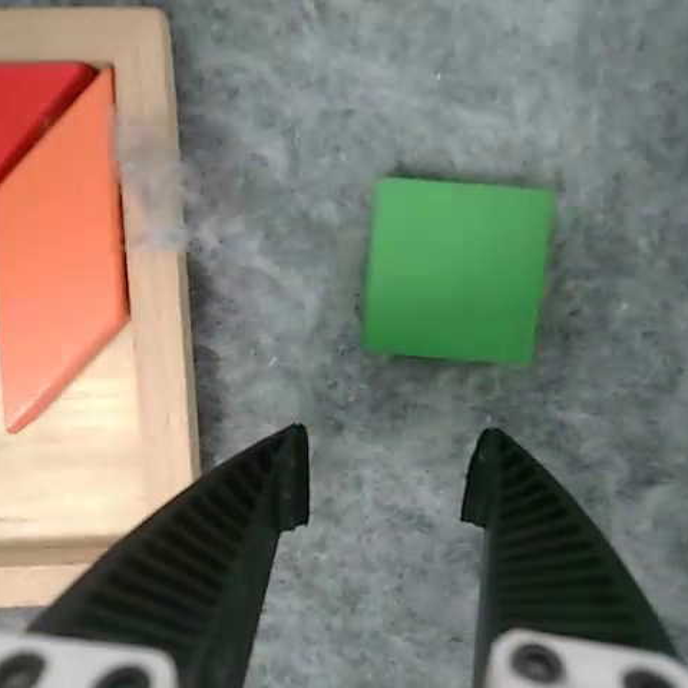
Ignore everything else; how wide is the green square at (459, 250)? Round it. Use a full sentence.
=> The true width of the green square at (459, 250) is 0.04 m.
